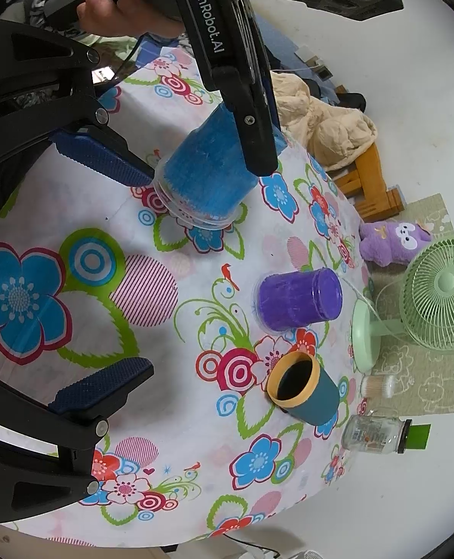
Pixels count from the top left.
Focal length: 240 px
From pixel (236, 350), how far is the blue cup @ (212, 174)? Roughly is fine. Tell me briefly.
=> ~170 mm
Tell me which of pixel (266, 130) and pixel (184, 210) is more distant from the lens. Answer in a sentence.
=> The more distant is pixel (184, 210).
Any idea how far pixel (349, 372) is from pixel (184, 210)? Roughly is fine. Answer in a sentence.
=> I'd say 432 mm.
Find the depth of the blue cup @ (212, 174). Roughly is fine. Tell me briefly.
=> Around 135 mm.
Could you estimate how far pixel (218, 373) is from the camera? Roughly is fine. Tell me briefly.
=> Depth: 215 mm.
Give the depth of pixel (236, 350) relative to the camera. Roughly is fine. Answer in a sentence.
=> I'd estimate 233 mm.
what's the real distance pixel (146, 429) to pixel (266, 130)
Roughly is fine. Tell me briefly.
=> Just about 226 mm.
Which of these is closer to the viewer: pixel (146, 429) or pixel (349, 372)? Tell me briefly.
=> Closer: pixel (146, 429)
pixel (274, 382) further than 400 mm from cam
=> no
